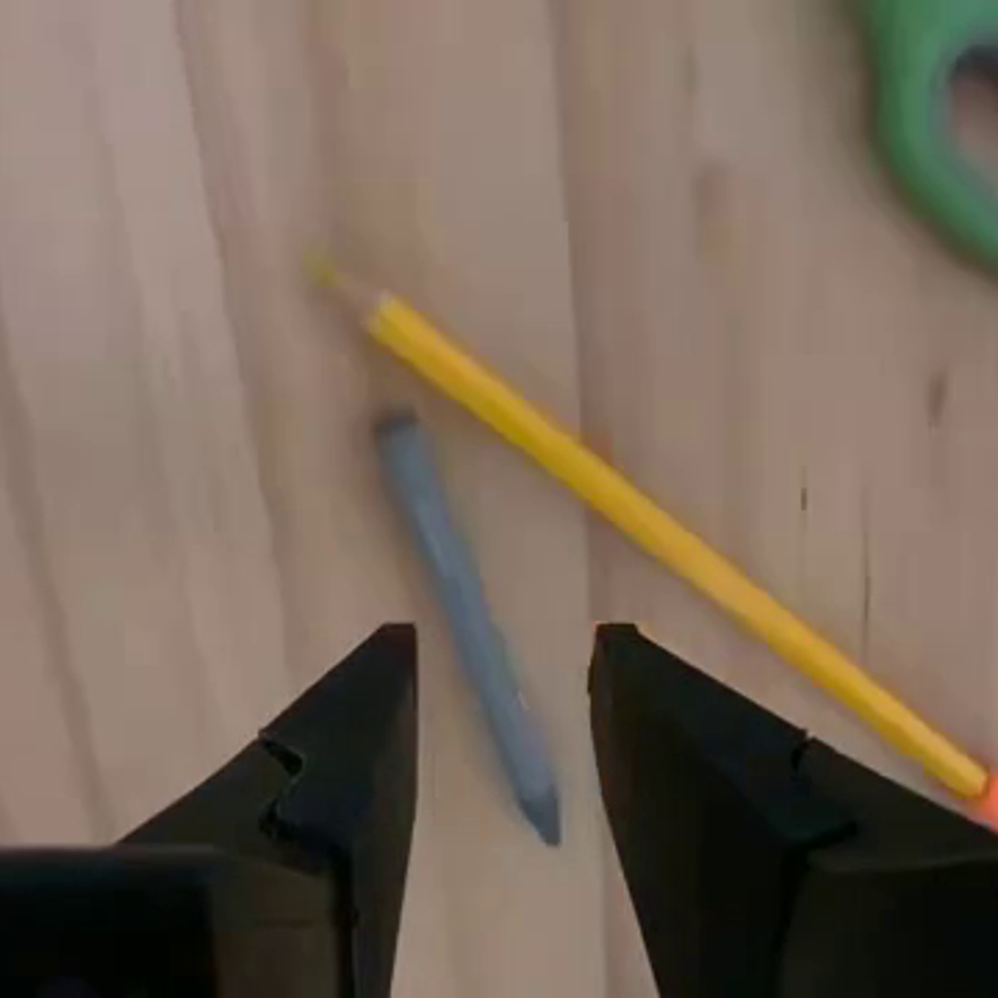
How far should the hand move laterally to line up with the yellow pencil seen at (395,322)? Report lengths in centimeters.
That's 1.6 centimeters to the left.
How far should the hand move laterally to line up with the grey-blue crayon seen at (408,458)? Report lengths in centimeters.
That's 1.4 centimeters to the left.
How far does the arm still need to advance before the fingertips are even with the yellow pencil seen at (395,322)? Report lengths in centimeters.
Roughly 5.3 centimeters ahead of the tips.
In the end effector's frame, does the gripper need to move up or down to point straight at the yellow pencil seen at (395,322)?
You'd move up.
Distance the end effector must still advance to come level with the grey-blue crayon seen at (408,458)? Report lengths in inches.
Approx. 2.1 inches.
